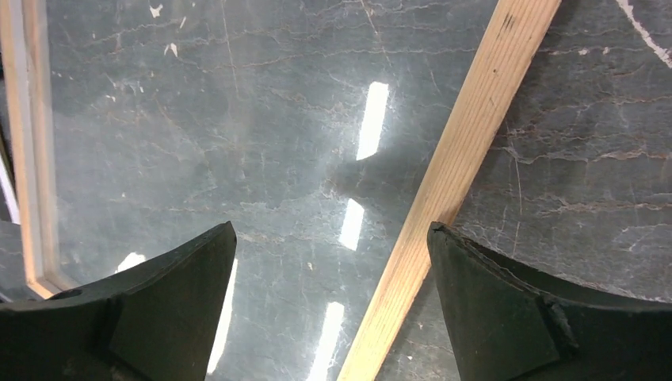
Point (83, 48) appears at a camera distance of 24.5 cm.
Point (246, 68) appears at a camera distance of 19.4 cm.
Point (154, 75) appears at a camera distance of 22.4 cm.
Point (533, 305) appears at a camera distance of 7.2 cm.
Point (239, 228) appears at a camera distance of 22.9 cm.
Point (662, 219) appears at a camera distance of 13.5 cm.
